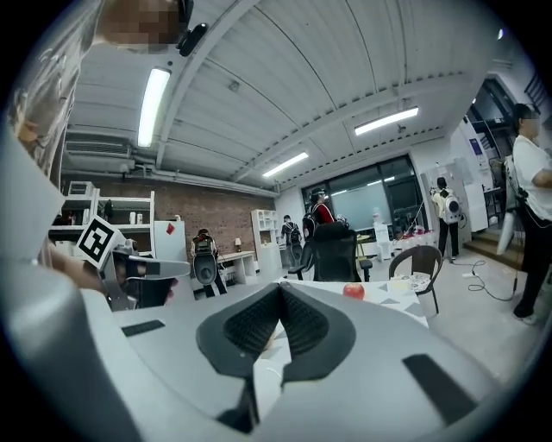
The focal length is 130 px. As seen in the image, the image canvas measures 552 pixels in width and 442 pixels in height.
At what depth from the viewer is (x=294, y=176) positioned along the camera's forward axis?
14.024 feet

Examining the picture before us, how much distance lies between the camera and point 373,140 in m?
2.530

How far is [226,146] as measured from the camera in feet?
7.590

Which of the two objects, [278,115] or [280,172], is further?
[280,172]

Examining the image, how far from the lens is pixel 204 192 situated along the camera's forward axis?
3033 millimetres

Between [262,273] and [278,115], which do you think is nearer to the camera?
[278,115]

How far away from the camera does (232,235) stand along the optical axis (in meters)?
3.427

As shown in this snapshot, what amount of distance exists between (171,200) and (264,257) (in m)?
2.783

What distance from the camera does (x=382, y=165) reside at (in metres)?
2.992

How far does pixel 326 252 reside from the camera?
129.2cm

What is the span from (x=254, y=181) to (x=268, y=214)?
1.179 m

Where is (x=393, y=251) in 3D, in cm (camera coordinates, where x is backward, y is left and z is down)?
(-243.9, -268.3, 76.4)

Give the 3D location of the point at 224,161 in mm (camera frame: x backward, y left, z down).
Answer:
(-2802, 1289, -1350)

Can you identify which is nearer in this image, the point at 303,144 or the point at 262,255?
the point at 303,144

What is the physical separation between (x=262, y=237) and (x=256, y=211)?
32.84 inches

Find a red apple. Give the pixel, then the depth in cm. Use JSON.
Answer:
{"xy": [354, 291], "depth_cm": 37.7}

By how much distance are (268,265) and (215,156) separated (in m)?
3.082

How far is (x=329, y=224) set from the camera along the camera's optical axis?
133.0cm
